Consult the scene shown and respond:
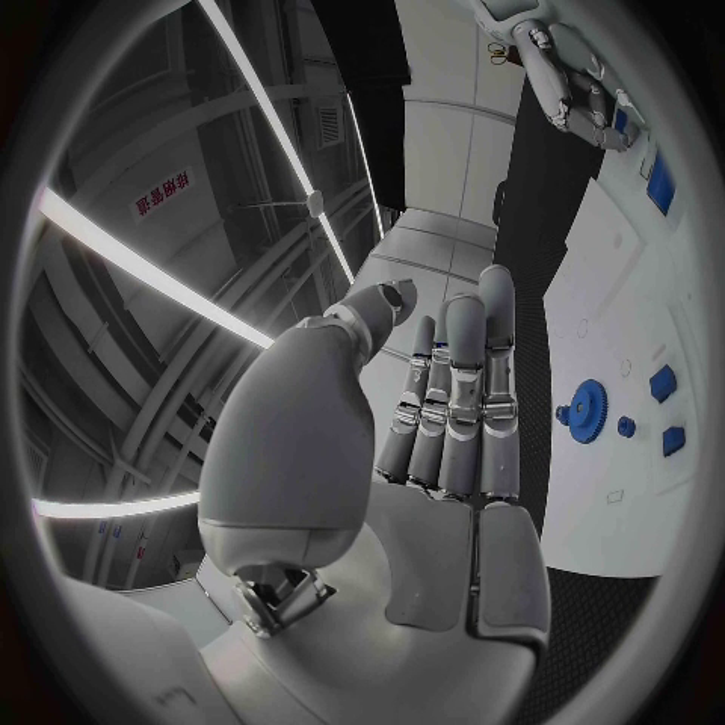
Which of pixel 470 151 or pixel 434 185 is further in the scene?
pixel 434 185

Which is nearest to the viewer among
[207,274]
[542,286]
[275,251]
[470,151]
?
[542,286]

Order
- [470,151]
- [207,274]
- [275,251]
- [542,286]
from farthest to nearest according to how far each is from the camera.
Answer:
[275,251]
[207,274]
[470,151]
[542,286]

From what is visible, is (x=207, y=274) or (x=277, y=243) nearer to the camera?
(x=207, y=274)

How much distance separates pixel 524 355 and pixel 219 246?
2495 millimetres

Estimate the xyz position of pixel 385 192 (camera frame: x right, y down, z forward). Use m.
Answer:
(0.219, -1.486, 1.943)

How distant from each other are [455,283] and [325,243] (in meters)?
1.88

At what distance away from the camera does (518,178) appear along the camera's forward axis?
582 mm

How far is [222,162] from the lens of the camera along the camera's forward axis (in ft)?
5.28

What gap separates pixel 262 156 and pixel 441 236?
2.46 meters

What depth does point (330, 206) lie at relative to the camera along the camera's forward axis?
8.683 ft

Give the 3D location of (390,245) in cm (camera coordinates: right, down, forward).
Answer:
(28.3, -107.9, 220.3)

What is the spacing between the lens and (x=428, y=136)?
1341mm

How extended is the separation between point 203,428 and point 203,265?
152.8 centimetres

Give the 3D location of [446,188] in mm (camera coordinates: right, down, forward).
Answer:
(804, -1395, 1676)

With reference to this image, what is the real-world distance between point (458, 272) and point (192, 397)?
305.0cm

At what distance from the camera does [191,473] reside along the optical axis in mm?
1910

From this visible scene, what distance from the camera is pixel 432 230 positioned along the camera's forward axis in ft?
7.42

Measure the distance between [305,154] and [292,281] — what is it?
5.660 ft

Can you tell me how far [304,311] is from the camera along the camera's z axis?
9.097ft

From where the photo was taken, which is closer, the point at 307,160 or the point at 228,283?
the point at 228,283

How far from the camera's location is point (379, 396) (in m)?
1.15

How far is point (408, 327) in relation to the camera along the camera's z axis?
1.39 meters
